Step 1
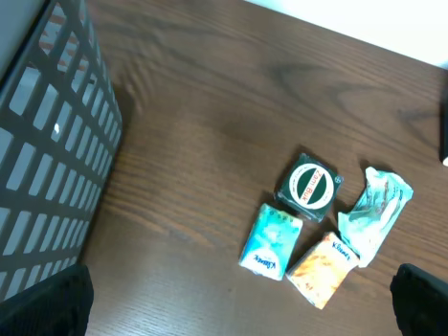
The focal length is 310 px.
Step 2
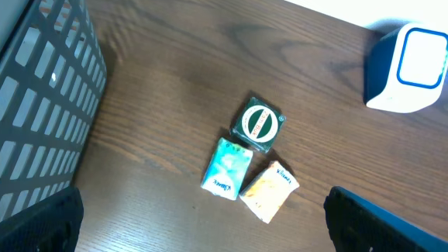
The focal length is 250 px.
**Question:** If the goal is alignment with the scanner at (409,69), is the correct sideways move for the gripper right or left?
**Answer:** Right.

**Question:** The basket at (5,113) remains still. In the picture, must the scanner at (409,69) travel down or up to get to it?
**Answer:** Down.

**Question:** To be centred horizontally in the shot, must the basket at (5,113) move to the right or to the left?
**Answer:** Right.

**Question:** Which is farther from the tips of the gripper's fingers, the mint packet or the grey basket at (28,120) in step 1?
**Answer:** The mint packet.

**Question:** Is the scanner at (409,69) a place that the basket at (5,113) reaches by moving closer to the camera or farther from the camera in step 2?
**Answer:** Farther.

